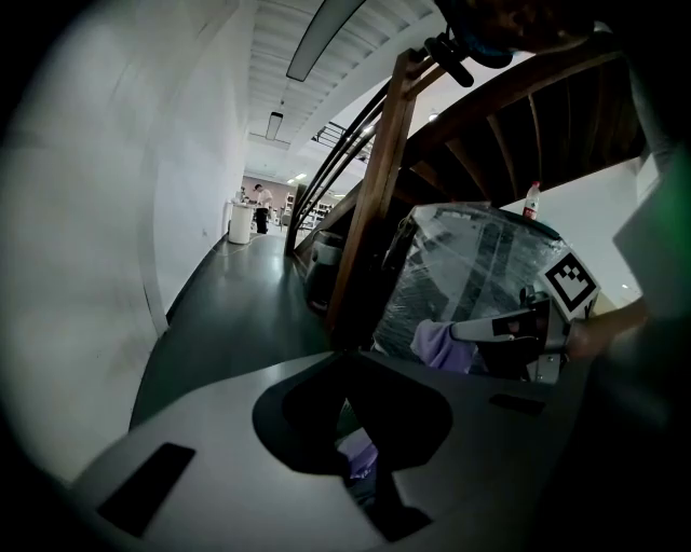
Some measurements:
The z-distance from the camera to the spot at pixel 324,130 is 3.89 metres.
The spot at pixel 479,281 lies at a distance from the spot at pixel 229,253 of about 2.81 metres.
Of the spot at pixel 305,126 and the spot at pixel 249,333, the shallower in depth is the spot at pixel 249,333.
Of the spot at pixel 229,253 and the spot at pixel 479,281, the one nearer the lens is the spot at pixel 479,281.
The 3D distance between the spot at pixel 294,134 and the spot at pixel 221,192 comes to 2.20 metres.
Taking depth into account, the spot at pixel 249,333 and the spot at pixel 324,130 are 5.45 metres apart.
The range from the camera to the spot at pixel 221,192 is 2.04 metres.
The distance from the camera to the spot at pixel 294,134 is 2.91 metres.
